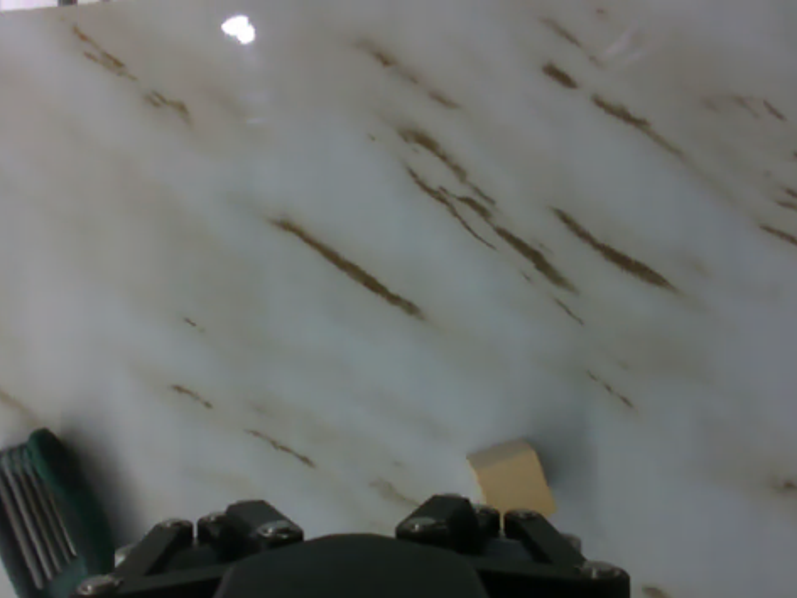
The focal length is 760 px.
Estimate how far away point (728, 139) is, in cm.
38.0
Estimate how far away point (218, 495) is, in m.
0.38
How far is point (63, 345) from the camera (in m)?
0.38
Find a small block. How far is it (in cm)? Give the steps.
Pixel: (505, 465)
Edges: (483, 494), (543, 472)
Size in the image = √((543 − 483)² + (494 − 472)²) = 64 px
Real size ≈ 3.0 cm
Depth = focal length × real size ÷ size in the image = 760 × 3.0 ÷ 64 = 35.6 cm
